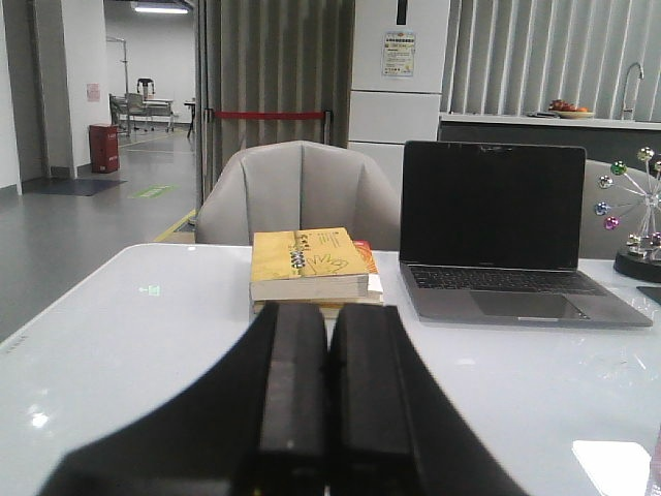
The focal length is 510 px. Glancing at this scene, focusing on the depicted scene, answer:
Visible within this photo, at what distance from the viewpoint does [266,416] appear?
77mm

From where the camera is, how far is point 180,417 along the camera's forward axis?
0.074 metres

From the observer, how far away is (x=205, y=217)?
42.97 inches

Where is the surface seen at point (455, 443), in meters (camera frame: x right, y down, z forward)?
(0.018, 0.031, 0.073)

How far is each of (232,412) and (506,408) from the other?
461 mm

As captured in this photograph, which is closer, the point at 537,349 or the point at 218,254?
the point at 537,349

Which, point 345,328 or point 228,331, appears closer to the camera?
point 345,328

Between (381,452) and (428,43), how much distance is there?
3410 millimetres

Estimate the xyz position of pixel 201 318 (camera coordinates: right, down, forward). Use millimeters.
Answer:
(-163, 118, 640)

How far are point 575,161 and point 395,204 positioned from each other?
0.409 m

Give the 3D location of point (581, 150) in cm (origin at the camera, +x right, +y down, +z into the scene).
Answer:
(41.3, -12.3, 84.1)

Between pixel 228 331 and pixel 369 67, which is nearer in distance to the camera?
pixel 228 331

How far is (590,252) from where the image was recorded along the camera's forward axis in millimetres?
1079

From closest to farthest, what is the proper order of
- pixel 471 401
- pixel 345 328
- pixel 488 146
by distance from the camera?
1. pixel 345 328
2. pixel 471 401
3. pixel 488 146

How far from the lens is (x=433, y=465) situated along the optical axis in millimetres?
68

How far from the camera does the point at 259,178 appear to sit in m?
1.193

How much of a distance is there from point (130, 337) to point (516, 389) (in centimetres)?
42.4

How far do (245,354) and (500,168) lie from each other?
2.659 ft

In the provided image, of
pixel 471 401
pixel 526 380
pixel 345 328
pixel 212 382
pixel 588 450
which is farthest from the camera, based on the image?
pixel 526 380

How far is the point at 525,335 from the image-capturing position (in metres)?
0.626

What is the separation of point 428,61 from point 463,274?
2.709 metres

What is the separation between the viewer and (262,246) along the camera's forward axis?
730 mm

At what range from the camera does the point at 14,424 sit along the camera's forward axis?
16.90 inches
